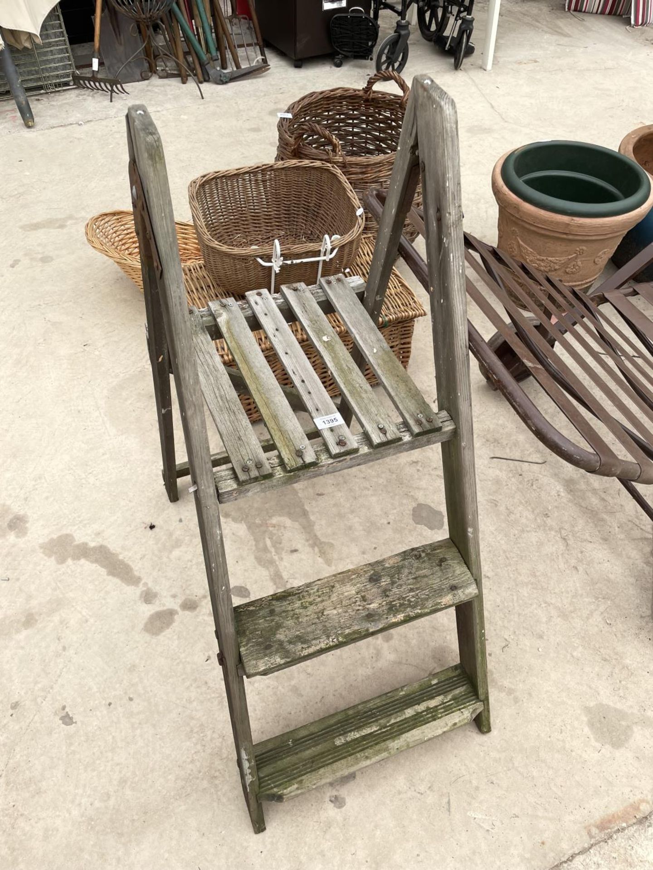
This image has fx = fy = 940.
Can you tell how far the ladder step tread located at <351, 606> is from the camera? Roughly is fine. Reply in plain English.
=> Looks like 1.5 meters.
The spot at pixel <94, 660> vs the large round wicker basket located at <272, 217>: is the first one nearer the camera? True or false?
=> True.
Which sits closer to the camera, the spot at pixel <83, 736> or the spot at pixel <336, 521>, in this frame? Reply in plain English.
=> Going with the spot at pixel <83, 736>.
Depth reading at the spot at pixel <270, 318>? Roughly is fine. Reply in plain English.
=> Roughly 1.6 meters.
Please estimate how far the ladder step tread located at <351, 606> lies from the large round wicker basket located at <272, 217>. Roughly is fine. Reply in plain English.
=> approx 1.2 meters
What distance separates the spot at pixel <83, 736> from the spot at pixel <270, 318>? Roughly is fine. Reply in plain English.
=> ~0.8 meters
